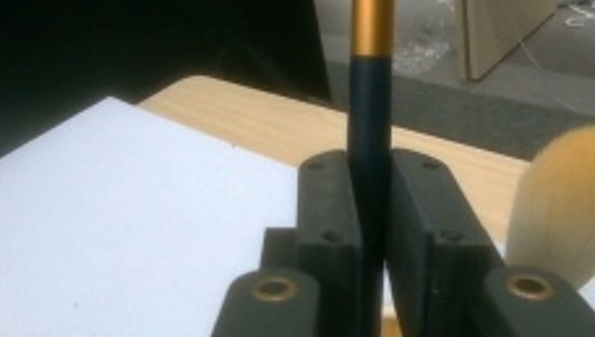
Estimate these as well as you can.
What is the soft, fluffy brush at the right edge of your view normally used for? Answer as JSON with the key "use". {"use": "applying or dusting powder, such as makeup"}
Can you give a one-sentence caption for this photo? A dark robot gripper holds a slim black and gold stick upright near a wooden tabletop.
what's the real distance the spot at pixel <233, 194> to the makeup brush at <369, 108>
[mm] 318
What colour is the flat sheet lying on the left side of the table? The flat sheet is white.
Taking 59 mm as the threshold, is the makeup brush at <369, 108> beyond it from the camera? Yes
